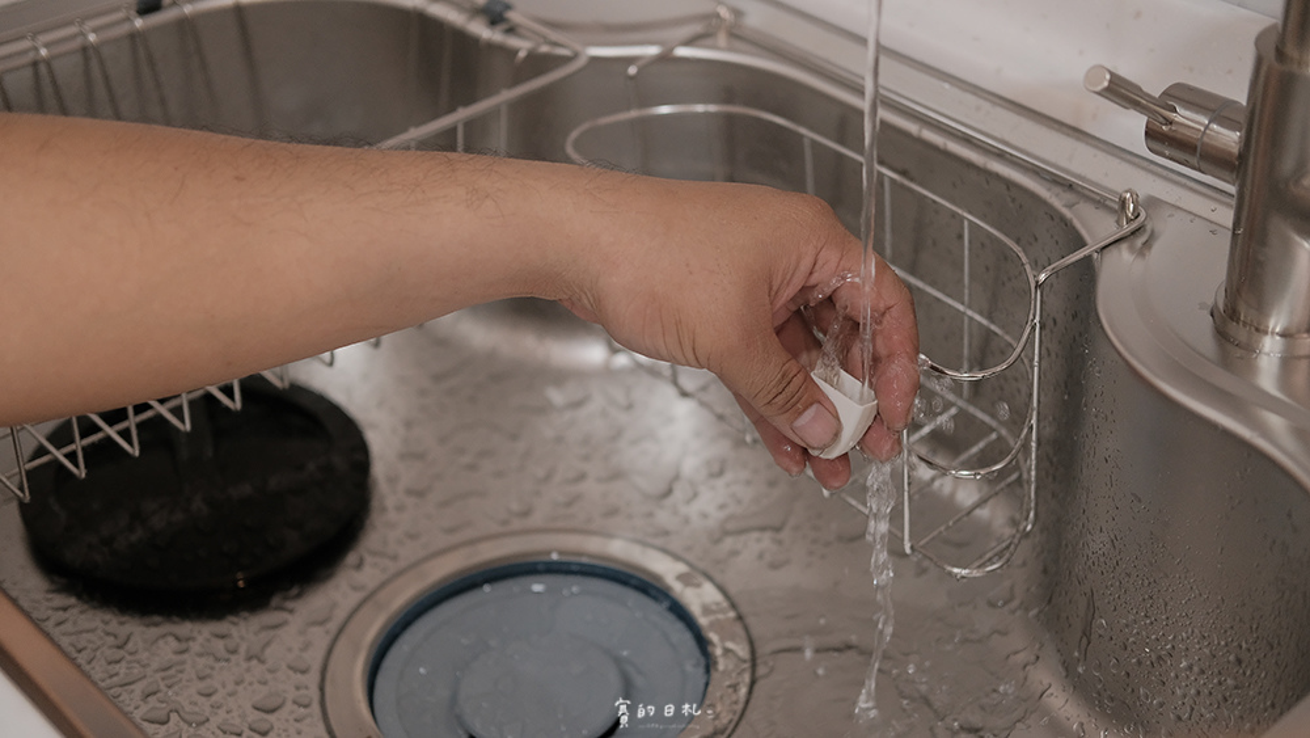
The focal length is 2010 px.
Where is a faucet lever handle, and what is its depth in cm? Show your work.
Location: (1180, 122)
Edges: (1087, 72), (1241, 152)
Size in the image = sqrt((1241 - 1087)^2 + (152 - 72)^2) = 174 px
Real size ≈ 7.1 cm
Distance from the camera = focal length * real size / size in the image = 2010 * 7.1 / 174 = 82.0 cm
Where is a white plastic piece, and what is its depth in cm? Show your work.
Location: (849, 412)
Edges: (844, 452), (850, 375)
Size in the image = sqrt((850 - 844)^2 + (452 - 375)^2) = 77 px
Real size ≈ 3.2 cm
Distance from the camera = focal length * real size / size in the image = 2010 * 3.2 / 77 = 83.5 cm
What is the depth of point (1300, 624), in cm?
77.8
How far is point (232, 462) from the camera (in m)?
1.051
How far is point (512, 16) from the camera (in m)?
1.094
